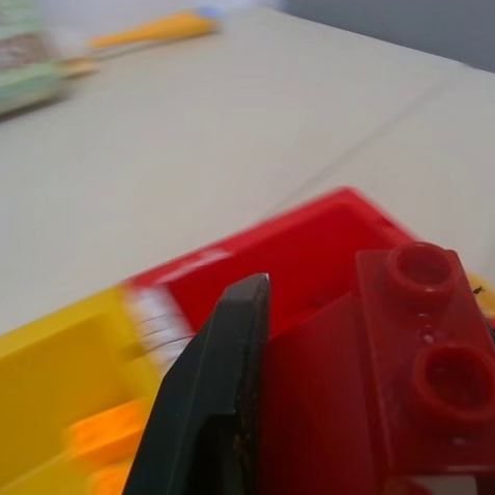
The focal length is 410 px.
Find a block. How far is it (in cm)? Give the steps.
Position in the image: (105, 438)
Edge pixels: (98, 413), (117, 461)
Apparent span = √((117 - 98)² + (461 - 413)²) = 52 px
Physical span ≈ 2.0 cm
Distance from the camera = focal length · physical span / apparent span = 410 · 2.0 / 52 = 15.8 cm
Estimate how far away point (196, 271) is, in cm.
16.2
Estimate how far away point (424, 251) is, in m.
0.07
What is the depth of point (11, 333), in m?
0.14
